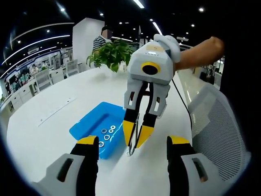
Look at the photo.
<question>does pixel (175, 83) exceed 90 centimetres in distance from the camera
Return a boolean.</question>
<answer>False</answer>
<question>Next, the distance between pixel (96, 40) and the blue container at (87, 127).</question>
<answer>About 156.5 centimetres.</answer>
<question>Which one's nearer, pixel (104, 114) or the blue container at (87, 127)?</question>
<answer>The blue container at (87, 127).</answer>
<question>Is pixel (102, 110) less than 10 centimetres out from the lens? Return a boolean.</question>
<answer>False</answer>
